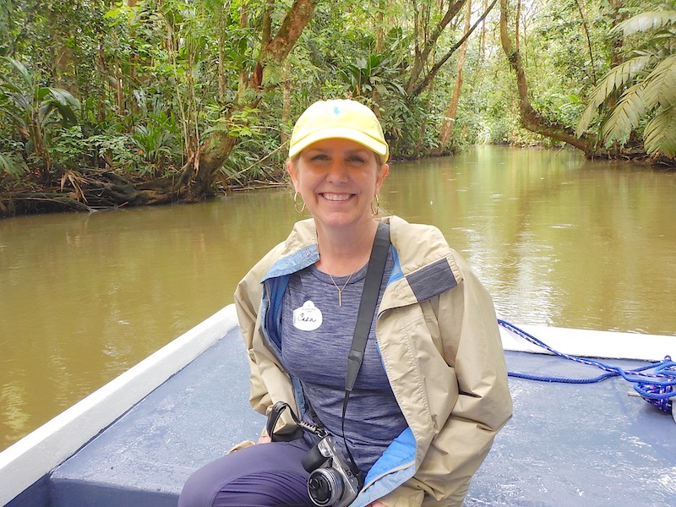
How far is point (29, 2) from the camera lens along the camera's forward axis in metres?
8.38

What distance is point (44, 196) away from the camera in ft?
29.2

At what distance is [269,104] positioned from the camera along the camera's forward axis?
1187 cm

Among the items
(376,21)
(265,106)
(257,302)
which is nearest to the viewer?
(257,302)

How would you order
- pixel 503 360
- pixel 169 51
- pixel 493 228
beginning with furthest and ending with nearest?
1. pixel 169 51
2. pixel 493 228
3. pixel 503 360

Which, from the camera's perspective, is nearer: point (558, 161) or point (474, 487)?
point (474, 487)

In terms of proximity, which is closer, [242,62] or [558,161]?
[242,62]

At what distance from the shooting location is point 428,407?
1.18 m

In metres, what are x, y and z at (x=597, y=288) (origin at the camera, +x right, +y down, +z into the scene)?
(2.01, 0.27, 4.71)

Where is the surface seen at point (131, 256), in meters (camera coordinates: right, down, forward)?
(-2.11, 0.03, 6.21)

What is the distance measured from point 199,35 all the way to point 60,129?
2485mm

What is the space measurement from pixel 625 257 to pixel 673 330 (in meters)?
1.92

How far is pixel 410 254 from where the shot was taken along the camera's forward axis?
4.14 feet

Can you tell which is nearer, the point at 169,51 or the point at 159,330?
the point at 159,330

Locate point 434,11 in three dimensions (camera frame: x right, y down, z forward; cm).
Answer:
(267, -667, 1677)

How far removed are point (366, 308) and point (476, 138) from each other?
41.4 metres

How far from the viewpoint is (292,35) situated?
28.6 feet

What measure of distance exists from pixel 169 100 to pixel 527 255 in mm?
7175

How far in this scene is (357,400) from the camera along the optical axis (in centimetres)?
130

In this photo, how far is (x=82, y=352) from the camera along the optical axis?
3729 millimetres

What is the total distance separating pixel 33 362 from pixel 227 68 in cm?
744

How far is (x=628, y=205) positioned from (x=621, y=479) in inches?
313

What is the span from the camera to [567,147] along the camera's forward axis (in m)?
26.3
